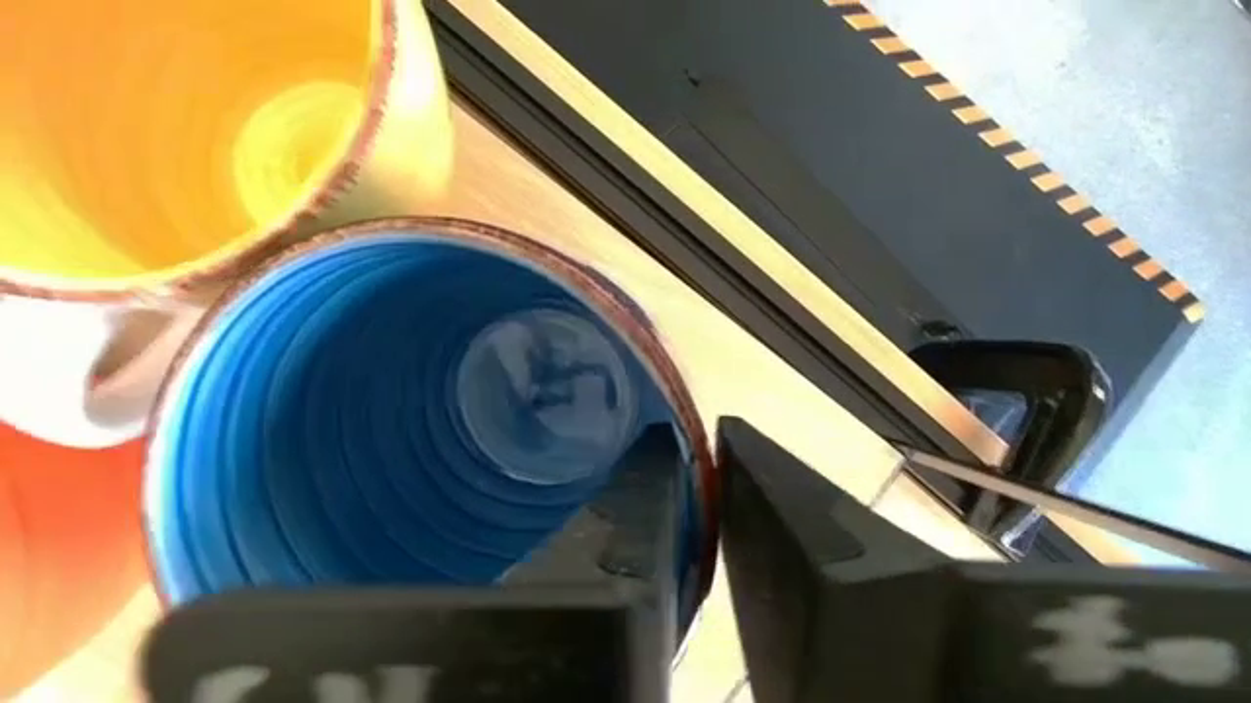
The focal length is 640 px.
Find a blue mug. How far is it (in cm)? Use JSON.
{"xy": [419, 383], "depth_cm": 13.9}
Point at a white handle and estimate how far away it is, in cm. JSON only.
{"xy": [88, 352], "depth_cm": 11.2}
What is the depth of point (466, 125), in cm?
19.2
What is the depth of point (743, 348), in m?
0.199
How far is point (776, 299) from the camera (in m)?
0.215
